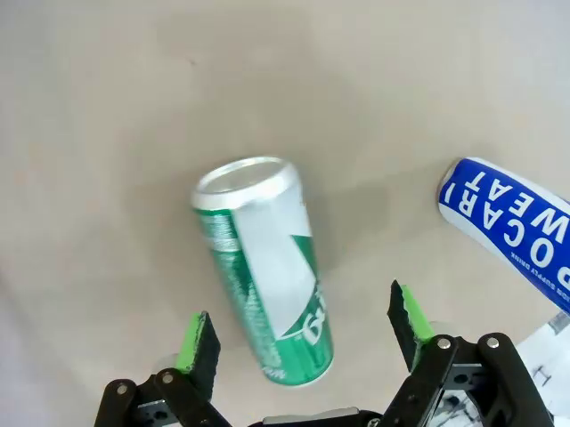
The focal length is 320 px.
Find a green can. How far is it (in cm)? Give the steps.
Position in the image: (268, 268)
Edges: (227, 289), (314, 255)
Apparent size = sqrt((314 - 227)^2 + (289 - 255)^2) = 93 px
True size: about 4.5 cm
Distance from the camera = focal length * true size / apparent size = 320 * 4.5 / 93 = 15.5 cm
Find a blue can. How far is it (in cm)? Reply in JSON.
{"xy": [508, 231], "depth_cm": 14.3}
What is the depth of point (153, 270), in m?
0.183
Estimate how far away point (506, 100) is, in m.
0.191
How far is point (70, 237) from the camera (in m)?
0.162
